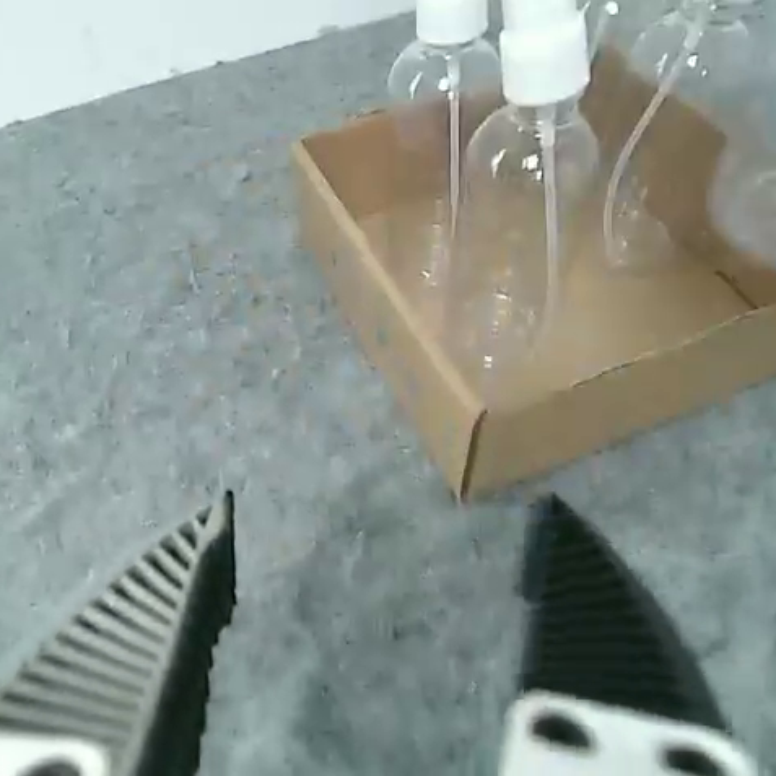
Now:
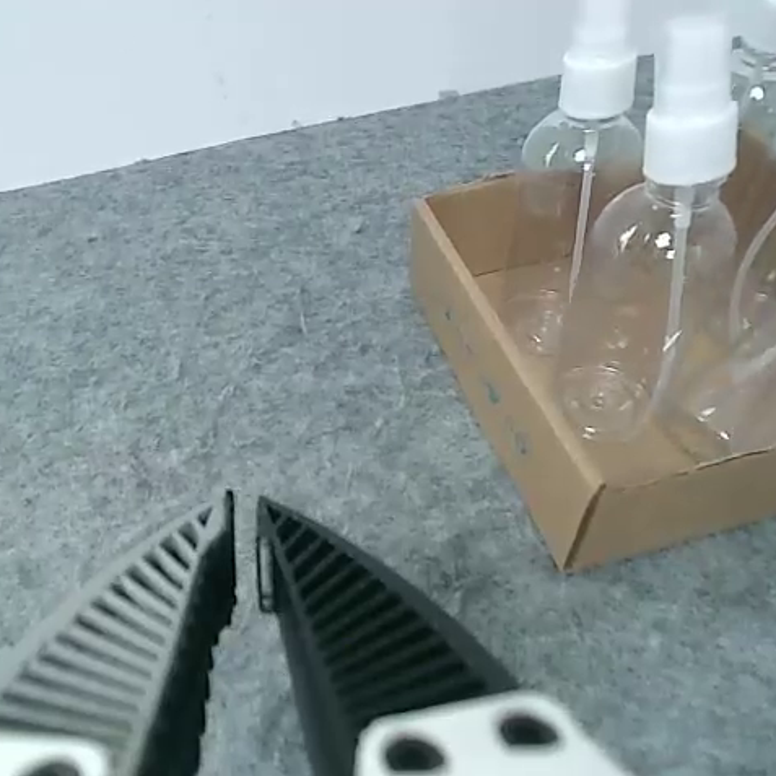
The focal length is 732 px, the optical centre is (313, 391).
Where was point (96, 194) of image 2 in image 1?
out of view
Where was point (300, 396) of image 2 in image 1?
[195, 356]
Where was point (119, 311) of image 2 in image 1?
[1, 285]
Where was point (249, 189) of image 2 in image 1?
[130, 144]
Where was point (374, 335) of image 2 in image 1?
[266, 286]
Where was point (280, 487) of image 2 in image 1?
[181, 451]
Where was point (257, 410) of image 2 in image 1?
[153, 375]
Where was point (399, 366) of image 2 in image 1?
[292, 316]
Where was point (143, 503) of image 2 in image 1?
[42, 482]
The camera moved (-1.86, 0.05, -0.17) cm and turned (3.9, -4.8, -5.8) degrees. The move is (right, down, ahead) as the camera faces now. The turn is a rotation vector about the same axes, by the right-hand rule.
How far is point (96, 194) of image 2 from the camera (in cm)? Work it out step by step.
In image 1: out of view, so can't triangulate
Depth by eye: about 46.8 cm
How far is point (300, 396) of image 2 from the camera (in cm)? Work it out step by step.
In image 1: (195, 356)
Lens distortion: small
Without the rotation = (195, 356) rotated by (-3.9, 4.8, 5.8) degrees = (259, 397)
Disparity in x = 259 - 300 = -41 px
Pixels from centre = 259 - 313 = -54 px
Depth = (focal length * move right - pixels from centre * move ahead) / disparity = (732 * (-1.86) - (-54) * (-0.17)) / (-41) = (-1361.52 - 9.18) / (-41) = -1370.7 / (-41) = 33.4 cm
